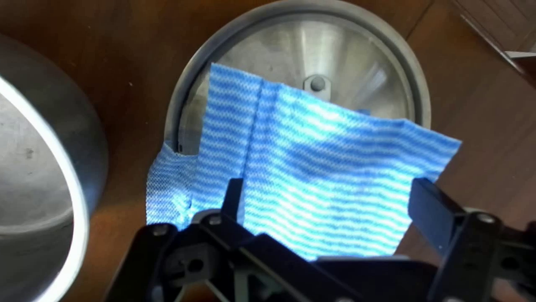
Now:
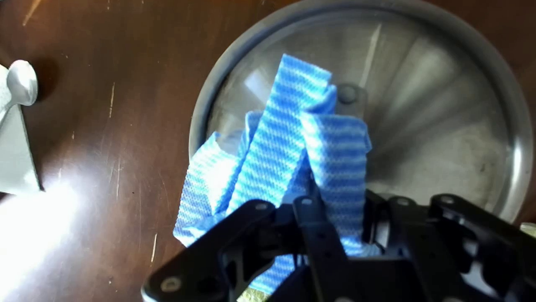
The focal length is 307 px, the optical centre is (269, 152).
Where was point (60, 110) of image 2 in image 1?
out of view
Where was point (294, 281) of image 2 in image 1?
on the gripper
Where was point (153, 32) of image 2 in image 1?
out of view
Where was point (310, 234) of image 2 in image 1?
on the gripper
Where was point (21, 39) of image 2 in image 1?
out of view
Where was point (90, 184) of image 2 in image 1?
out of view
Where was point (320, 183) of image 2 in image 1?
moved
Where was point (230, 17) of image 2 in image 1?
out of view
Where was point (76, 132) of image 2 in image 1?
out of view
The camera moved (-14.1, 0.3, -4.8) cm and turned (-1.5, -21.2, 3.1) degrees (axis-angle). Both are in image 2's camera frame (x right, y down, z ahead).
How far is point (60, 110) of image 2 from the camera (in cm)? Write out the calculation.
Same point in image 1: out of view, so can't triangulate
Depth ~ 30.2 cm
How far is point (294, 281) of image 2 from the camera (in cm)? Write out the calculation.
Same point in image 1: it moves with the camera, so can't triangulate
Depth ~ 8.7 cm
